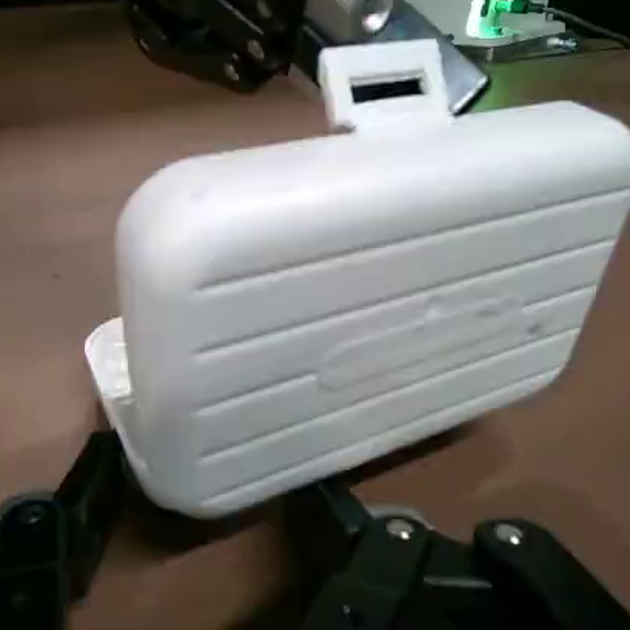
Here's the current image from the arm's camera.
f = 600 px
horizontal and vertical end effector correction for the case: 2.4 centimetres right, 5.4 centimetres up
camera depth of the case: 9.3 centimetres
